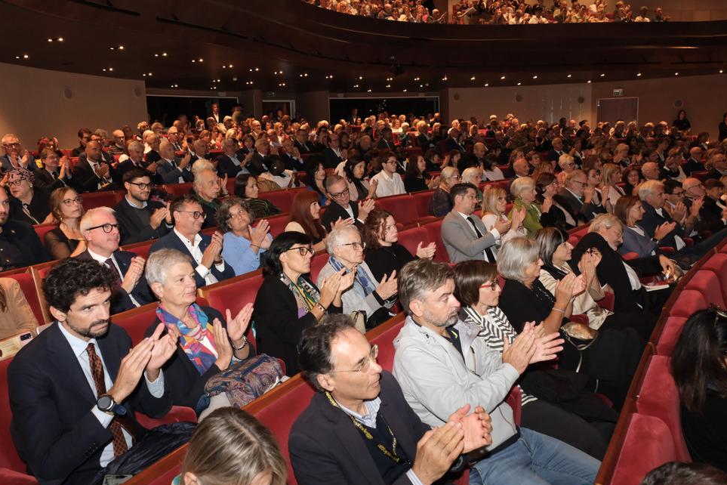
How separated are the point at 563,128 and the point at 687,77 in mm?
7703

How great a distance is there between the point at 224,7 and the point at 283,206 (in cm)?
457

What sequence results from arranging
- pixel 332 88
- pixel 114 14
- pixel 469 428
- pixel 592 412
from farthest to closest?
pixel 332 88 > pixel 114 14 > pixel 592 412 > pixel 469 428

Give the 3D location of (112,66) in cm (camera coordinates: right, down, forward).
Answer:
(-525, -368, 1150)

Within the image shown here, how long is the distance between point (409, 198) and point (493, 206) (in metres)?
1.45

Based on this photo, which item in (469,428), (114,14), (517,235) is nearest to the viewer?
(469,428)

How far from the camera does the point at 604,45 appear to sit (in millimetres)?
14720

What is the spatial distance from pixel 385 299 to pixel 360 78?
1305 centimetres

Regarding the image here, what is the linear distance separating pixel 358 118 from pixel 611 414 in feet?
58.8

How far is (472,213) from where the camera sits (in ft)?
15.3

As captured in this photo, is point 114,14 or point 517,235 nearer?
point 517,235

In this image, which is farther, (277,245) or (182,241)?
(182,241)

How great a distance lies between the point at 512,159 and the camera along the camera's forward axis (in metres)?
8.87

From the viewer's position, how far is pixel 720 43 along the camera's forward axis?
14679mm

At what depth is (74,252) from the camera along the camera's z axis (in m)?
3.47

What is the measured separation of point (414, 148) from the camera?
36.9 ft

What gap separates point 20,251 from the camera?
3687 millimetres

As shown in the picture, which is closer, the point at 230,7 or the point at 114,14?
the point at 114,14

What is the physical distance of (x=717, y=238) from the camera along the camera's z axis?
4966 millimetres

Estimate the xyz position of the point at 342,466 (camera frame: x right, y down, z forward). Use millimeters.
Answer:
(-62, 659, 1623)

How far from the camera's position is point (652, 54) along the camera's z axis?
1502 centimetres

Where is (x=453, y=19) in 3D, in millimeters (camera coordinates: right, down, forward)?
(2399, -5960, 14657)

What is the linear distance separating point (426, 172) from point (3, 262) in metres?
6.01
